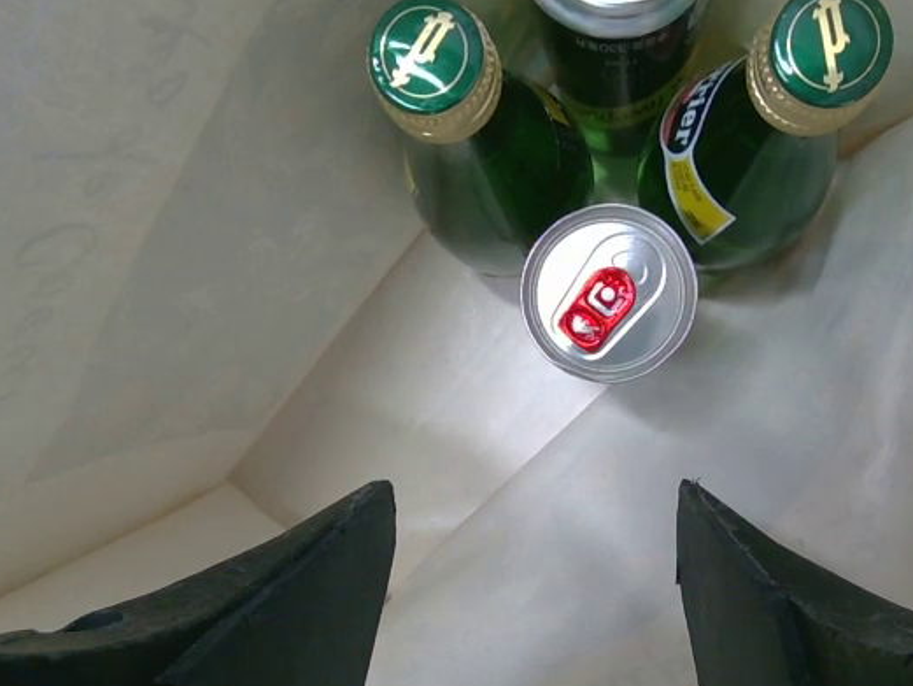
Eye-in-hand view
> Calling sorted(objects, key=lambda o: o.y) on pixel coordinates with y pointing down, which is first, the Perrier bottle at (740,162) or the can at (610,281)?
the Perrier bottle
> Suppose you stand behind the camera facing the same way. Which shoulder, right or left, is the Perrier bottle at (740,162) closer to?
right
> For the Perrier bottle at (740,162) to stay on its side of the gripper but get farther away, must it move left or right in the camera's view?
right
